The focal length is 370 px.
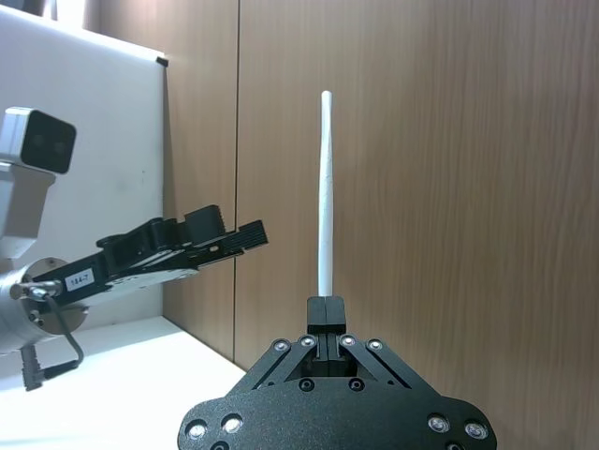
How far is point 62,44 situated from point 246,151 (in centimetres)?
48.2

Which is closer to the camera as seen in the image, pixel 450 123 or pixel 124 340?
pixel 450 123

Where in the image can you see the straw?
(325, 198)

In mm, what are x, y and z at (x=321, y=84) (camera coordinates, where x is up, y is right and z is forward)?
(192, 30, 507)

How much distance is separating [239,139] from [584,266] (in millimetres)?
542

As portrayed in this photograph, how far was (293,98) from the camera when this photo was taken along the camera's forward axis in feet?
1.813

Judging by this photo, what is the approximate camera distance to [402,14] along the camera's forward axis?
0.409 m

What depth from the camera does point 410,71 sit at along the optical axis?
1.331 ft

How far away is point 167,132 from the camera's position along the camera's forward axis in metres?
0.917

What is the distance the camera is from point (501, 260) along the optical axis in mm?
344

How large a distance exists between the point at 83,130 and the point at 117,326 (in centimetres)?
46.0

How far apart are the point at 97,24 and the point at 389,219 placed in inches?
58.26

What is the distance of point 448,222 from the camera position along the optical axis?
380 millimetres

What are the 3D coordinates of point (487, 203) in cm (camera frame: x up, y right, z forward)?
(1.9, 17.9, 35.1)

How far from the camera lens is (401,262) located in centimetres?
42.6

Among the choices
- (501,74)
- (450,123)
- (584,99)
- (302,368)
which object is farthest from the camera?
(450,123)

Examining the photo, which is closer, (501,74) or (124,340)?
(501,74)

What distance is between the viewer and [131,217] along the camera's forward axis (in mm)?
891
